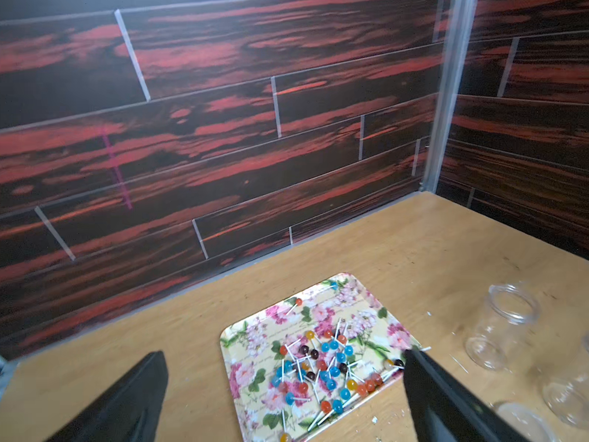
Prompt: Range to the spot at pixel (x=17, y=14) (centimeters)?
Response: 29.7cm

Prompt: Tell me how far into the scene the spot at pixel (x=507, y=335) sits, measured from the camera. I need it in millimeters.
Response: 345mm

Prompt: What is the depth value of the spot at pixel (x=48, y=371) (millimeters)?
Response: 426mm

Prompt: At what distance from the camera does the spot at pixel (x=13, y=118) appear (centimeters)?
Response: 32.7cm

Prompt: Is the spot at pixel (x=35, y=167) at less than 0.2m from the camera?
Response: no

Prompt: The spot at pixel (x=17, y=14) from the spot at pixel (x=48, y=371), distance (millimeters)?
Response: 529mm

